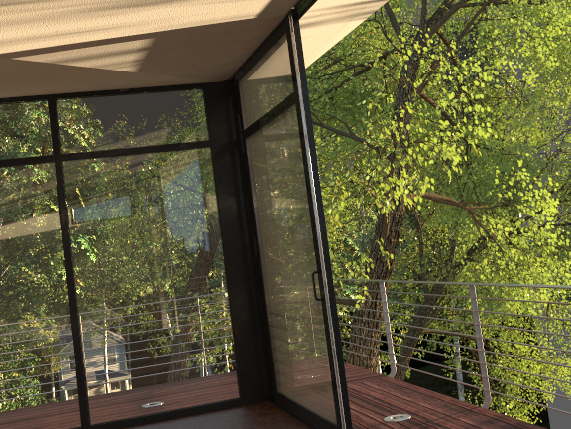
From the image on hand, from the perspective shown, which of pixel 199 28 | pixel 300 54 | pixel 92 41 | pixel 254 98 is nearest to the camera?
pixel 92 41

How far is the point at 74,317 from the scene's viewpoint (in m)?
6.48

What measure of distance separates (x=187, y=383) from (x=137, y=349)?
0.46 meters

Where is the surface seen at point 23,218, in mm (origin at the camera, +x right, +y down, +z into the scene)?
(-1897, 28, 6441)

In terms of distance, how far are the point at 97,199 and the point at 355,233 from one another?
32801 millimetres

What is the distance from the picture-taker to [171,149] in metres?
6.73

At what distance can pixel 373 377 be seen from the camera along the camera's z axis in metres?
7.14

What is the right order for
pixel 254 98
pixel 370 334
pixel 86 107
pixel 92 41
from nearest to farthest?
1. pixel 92 41
2. pixel 254 98
3. pixel 86 107
4. pixel 370 334

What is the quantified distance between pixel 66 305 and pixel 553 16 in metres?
7.74

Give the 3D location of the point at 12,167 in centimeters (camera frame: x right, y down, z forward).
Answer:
(-198, -35, 644)

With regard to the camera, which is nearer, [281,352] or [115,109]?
[281,352]

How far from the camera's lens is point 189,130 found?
22.2ft

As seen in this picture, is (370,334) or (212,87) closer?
(212,87)

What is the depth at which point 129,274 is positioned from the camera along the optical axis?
6.60 meters

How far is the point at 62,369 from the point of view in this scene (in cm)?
645

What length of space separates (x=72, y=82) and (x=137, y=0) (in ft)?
6.77

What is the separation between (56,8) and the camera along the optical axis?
12.1ft

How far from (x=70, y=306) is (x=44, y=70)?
2.14 meters

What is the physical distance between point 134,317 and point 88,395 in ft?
2.08

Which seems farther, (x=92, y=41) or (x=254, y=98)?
(x=254, y=98)

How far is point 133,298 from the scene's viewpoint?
21.7 feet

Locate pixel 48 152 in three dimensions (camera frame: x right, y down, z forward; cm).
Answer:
(-175, -46, 651)

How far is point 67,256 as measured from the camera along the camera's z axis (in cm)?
650
